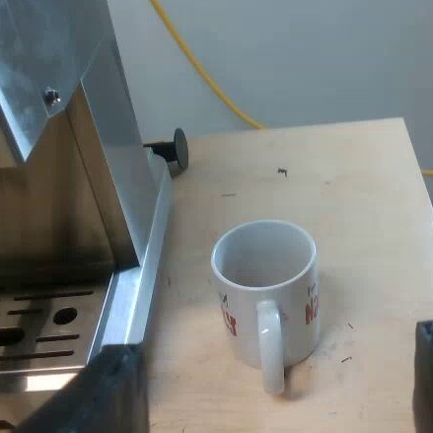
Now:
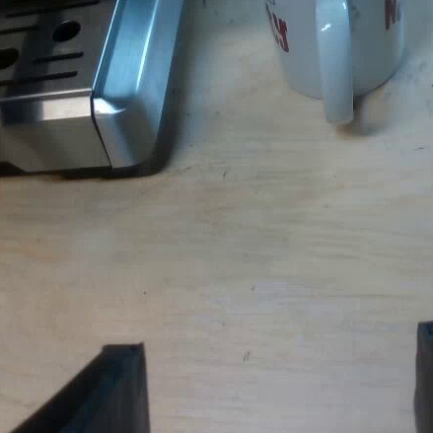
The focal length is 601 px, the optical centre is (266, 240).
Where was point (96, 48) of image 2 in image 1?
[89, 332]
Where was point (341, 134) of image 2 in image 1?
[275, 398]
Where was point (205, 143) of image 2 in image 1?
[168, 403]
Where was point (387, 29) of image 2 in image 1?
[307, 324]
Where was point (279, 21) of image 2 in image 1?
[230, 317]
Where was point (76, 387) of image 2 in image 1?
on the gripper
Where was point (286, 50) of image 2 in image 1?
[234, 335]
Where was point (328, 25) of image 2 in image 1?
[267, 329]
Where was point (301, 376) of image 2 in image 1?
out of view
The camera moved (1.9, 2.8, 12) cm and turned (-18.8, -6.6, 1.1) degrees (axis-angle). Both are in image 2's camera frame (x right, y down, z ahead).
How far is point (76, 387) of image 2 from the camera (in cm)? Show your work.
Match in image 1: it moves with the camera, so can't triangulate
Depth: about 9.6 cm
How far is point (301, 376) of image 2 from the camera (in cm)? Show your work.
Match in image 1: out of view, so can't triangulate
Depth: about 28.7 cm
